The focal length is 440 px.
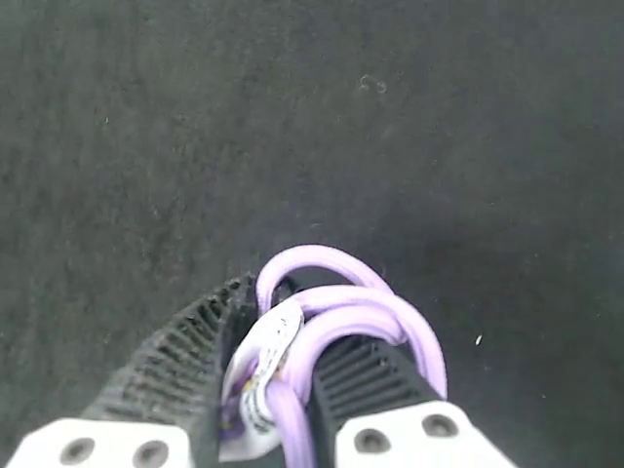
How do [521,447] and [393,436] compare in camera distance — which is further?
[521,447]

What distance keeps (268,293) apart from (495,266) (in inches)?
4.03

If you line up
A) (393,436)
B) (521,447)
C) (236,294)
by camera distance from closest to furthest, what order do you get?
(393,436) → (236,294) → (521,447)

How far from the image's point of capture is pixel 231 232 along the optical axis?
0.177 meters

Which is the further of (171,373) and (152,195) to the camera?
(152,195)

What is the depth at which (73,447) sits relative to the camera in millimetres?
72

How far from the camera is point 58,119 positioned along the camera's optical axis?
180 millimetres

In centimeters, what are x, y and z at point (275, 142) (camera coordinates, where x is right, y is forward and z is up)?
(-1.3, 17.7, 3.5)

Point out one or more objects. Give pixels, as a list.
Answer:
- lilac pull cord [336, 293]

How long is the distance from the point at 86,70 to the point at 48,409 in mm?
135

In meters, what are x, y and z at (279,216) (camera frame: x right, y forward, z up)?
(-0.011, 0.177, 0.005)

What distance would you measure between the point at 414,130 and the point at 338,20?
55 mm

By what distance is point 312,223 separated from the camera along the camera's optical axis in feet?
0.578

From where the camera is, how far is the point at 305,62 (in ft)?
0.591

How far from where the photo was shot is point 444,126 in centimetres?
17.8

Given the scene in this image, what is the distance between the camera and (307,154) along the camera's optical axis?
0.578ft

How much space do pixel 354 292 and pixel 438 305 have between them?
0.266 ft

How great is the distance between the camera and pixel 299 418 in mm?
92
